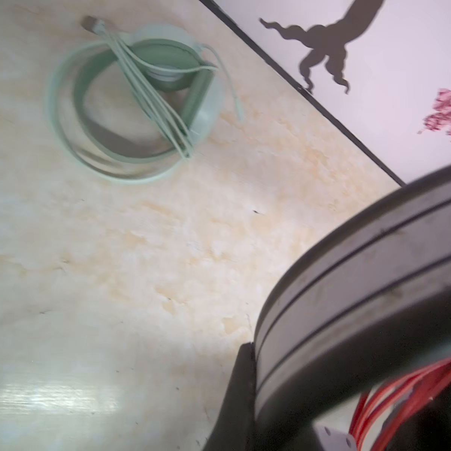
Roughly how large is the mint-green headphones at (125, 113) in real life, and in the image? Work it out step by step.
Real size ≈ 20.6 cm
Edges: (93, 171), (174, 26)
Apparent size = √((174 − 93)² + (171 − 26)²) = 166 px
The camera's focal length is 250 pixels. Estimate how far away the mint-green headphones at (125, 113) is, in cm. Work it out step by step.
Depth = focal length × real size / apparent size = 250 × 20.6 / 166 = 31.0 cm
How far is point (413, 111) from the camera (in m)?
0.61
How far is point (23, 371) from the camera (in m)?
0.29
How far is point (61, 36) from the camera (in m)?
0.34
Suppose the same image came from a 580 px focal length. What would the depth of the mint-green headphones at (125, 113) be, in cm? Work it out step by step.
Depth = focal length × real size / apparent size = 580 × 20.6 / 166 = 72.0 cm
